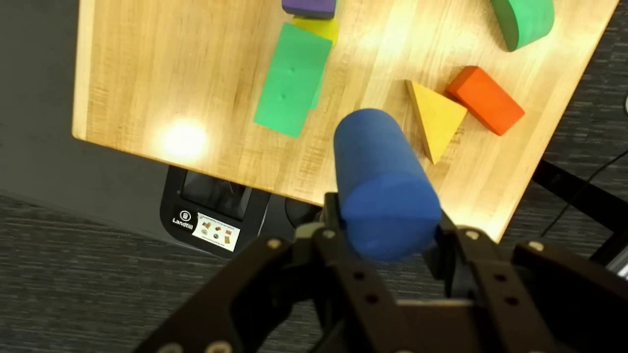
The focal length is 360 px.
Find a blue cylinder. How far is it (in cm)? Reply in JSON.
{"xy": [382, 183], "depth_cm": 13.9}
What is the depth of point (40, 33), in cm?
145.2
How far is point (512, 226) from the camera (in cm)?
148.5
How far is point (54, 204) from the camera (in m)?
1.664
